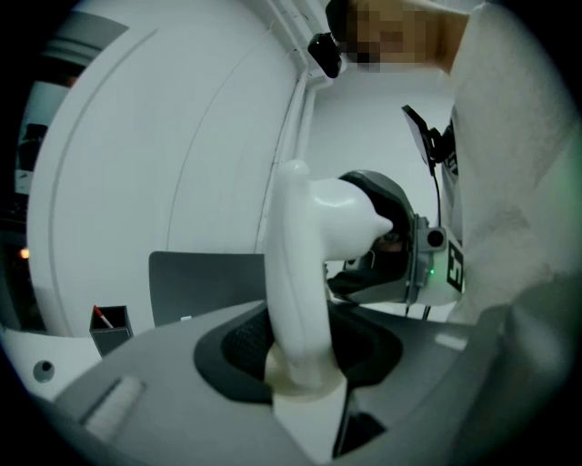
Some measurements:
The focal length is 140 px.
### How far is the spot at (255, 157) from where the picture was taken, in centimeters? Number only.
77.0

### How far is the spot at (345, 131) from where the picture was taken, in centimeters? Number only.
104.5

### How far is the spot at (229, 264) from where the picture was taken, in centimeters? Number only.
42.0

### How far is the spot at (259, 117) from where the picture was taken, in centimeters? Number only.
72.0

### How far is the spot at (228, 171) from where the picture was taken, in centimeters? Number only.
63.5

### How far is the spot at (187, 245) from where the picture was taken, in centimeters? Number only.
51.6

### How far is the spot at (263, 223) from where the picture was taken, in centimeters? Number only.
85.6

